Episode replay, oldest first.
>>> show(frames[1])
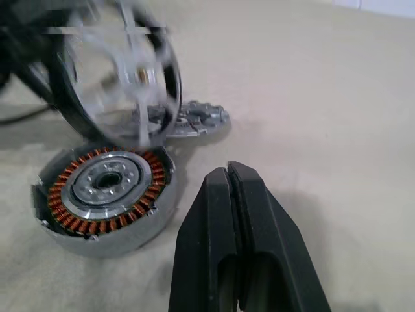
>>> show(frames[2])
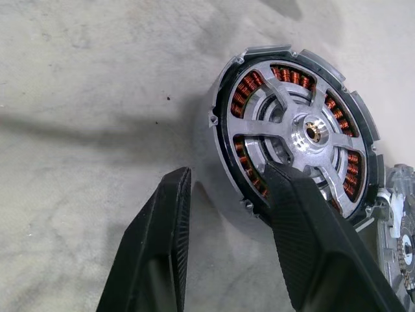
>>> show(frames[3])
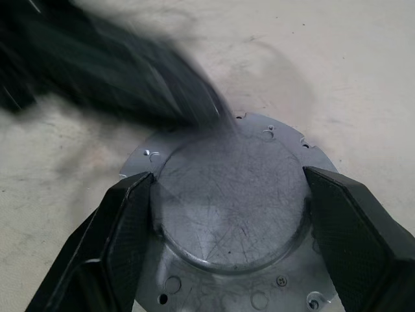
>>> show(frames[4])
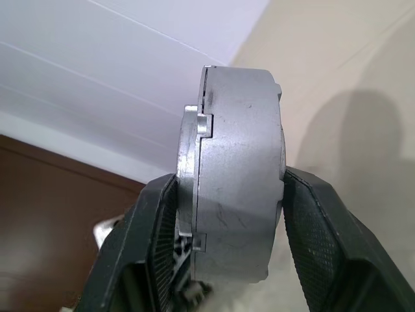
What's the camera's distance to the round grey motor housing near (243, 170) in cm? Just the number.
8.6
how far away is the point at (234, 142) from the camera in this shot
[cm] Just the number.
8.7
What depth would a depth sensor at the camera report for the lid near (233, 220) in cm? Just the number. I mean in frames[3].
9.2
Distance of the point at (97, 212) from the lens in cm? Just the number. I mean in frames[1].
13.1
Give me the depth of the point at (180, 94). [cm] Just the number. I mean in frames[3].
9.3
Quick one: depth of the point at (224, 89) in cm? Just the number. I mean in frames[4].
9.8
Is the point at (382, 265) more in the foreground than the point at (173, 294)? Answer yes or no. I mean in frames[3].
Yes.
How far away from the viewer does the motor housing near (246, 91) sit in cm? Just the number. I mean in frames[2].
11.7
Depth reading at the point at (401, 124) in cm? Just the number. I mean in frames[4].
13.5
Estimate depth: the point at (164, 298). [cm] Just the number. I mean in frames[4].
6.9
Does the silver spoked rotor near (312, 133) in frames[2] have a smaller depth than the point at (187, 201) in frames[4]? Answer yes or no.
No.
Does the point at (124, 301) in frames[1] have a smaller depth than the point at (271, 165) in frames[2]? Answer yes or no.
No.
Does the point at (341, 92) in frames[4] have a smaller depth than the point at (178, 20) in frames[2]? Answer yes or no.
No.
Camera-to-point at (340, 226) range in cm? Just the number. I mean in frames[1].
15.4
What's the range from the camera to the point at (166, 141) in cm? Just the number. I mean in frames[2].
12.4
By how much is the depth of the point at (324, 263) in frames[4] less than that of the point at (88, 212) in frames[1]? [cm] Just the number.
6.6
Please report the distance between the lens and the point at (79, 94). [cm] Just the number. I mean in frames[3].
8.3
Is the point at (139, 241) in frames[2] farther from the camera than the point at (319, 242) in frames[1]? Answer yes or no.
No.
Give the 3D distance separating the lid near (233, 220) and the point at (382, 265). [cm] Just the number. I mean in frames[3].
4.6
